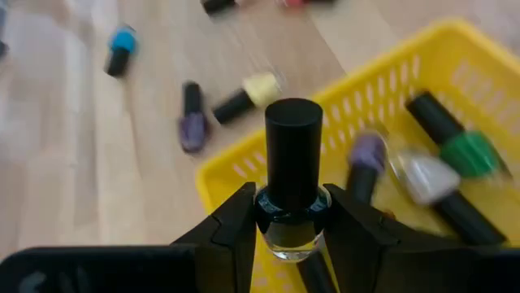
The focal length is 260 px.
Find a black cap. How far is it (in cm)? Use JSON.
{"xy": [293, 114], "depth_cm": 7.1}
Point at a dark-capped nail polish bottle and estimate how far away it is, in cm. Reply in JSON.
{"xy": [291, 200], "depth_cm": 8.0}
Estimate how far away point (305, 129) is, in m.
0.067
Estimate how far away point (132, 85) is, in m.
0.269
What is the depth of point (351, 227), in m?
0.072
